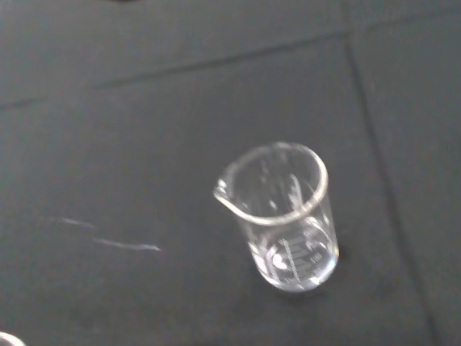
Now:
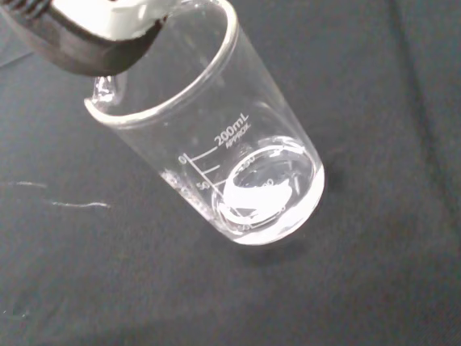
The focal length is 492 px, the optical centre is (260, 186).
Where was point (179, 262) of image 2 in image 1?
[232, 298]
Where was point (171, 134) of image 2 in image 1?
[279, 228]
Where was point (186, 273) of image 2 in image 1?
[239, 306]
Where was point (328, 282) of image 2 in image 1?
[343, 320]
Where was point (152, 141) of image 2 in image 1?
[267, 230]
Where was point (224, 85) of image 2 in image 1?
[314, 204]
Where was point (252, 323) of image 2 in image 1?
[294, 343]
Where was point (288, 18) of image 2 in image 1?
[297, 125]
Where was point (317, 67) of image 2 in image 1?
hidden
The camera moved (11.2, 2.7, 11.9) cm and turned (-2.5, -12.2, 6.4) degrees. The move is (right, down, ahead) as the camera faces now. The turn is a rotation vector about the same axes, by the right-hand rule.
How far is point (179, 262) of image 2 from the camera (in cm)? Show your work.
Same point in image 1: (232, 298)
Lens distortion: small
Corrected for the turn = (232, 298) rotated by (2.5, 12.2, -6.4) degrees = (349, 273)
Shift in x = 349 - 179 = 170 px
Pixels from centre = 349 - 260 = 89 px
Depth = (focal length * move right - pixels from centre * move ahead) / shift = (492 * 11.2 - 89 * 11.9) / 170 = (5510.4 - 1059.1) / 170 = 4451.3 / 170 = 26.2 cm
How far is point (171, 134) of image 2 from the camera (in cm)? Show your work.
Same point in image 1: (279, 228)
Lens distortion: small
Corrected for the turn = (279, 228) rotated by (2.5, 12.2, -6.4) degrees = (390, 199)
Shift in x = 390 - 171 = 219 px
Pixels from centre = 390 - 260 = 130 px
Depth = (focal length * move right - pixels from centre * move ahead) / shift = (492 * 11.2 - 130 * 11.9) / 219 = (5510.4 - 1547) / 219 = 3963.4 / 219 = 18.1 cm
